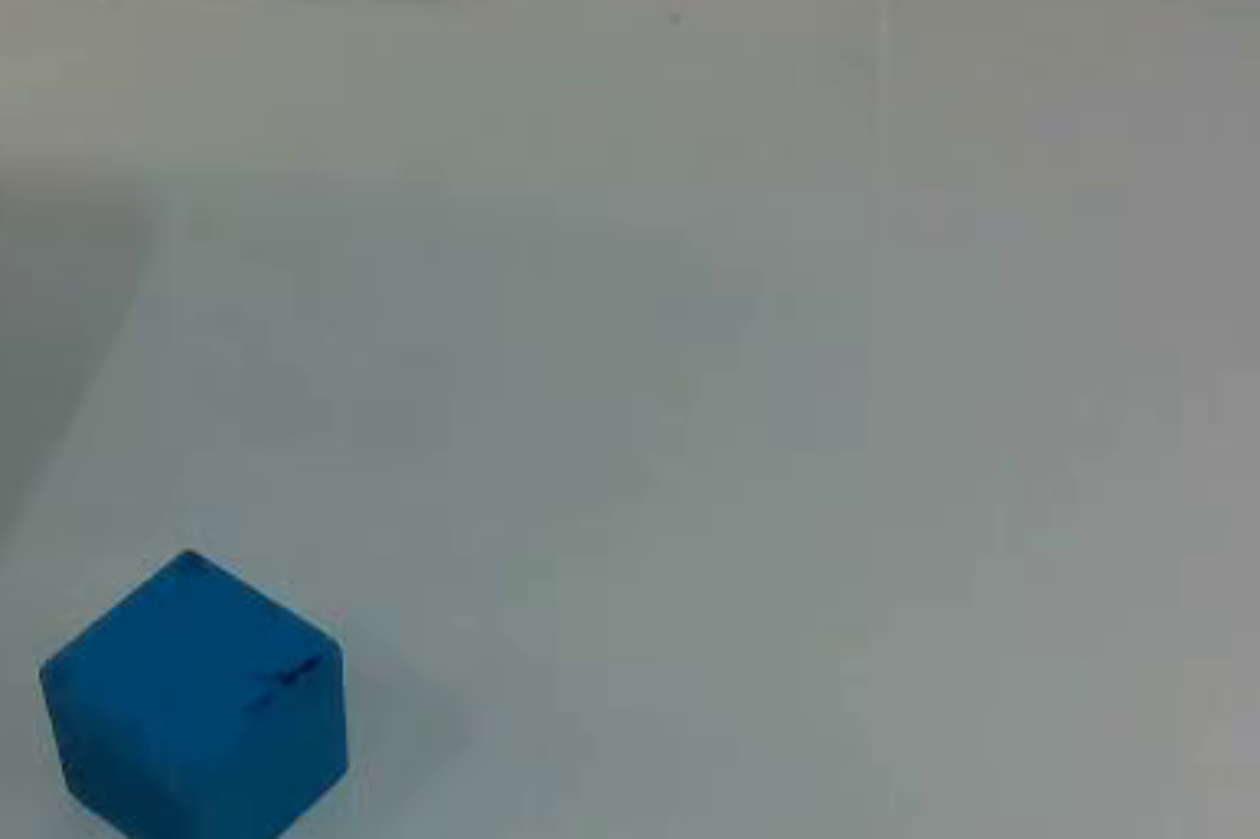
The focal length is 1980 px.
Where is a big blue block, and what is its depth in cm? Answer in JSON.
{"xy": [197, 716], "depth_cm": 43.8}
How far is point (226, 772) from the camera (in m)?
0.44
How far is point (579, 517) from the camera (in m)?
0.55
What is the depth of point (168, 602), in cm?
45.9
